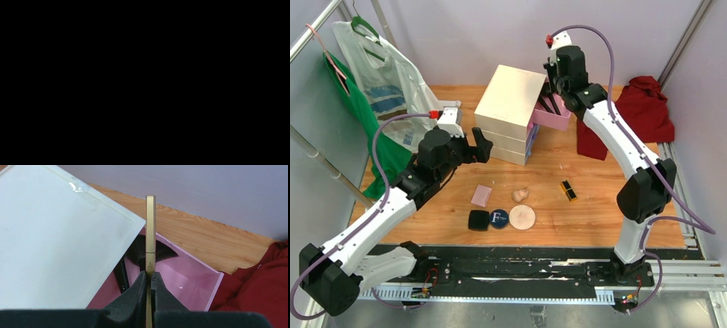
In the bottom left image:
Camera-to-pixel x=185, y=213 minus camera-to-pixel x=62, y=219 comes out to 0.306 metres.
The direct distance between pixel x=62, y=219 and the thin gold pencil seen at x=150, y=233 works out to 0.135 metres.
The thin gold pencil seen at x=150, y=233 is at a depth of 0.133 metres.
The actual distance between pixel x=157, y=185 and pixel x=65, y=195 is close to 0.277 metres.
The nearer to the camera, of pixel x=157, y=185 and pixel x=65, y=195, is pixel x=65, y=195.
